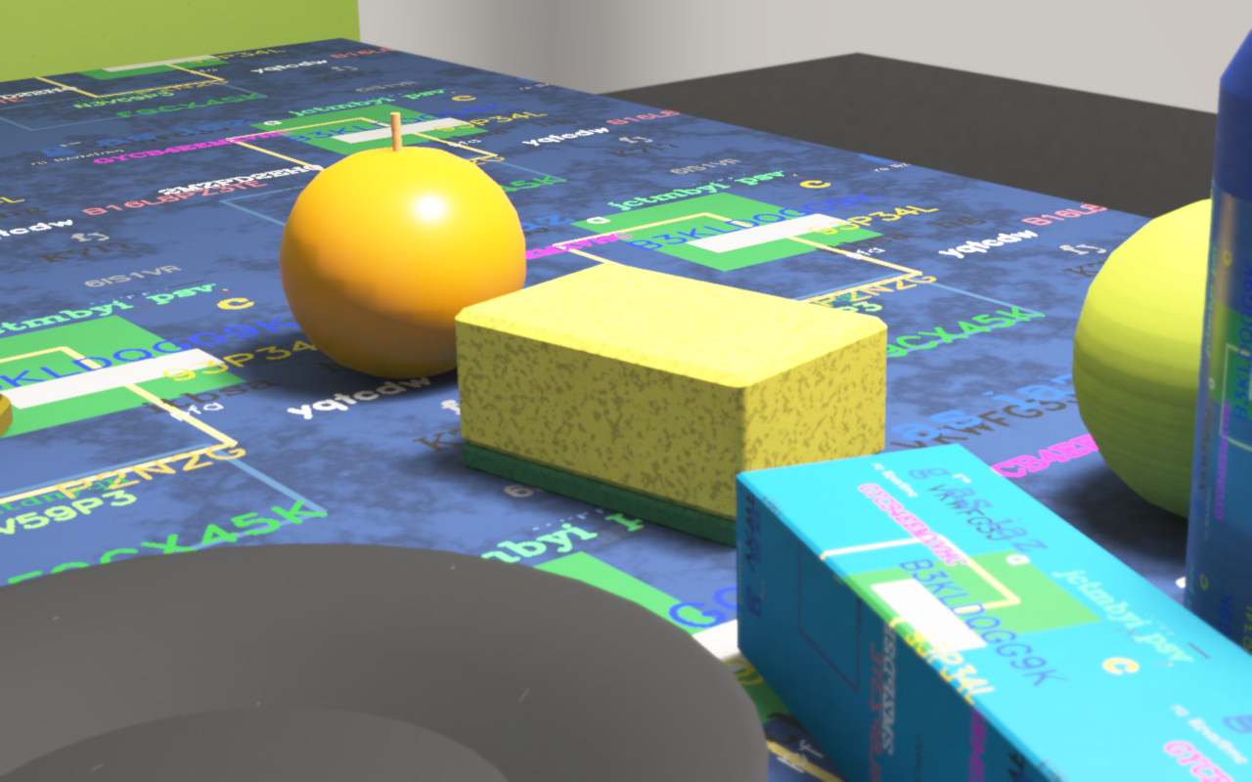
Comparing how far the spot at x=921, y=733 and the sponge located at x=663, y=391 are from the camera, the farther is the sponge located at x=663, y=391.
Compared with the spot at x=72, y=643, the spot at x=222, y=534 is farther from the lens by 8.4 centimeters.
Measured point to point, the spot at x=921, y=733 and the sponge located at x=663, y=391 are 14.6 centimeters apart.
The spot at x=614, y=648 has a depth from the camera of 36.8 centimeters.
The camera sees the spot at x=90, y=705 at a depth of 37.3 centimeters.
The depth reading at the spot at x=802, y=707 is 37.1 centimeters.
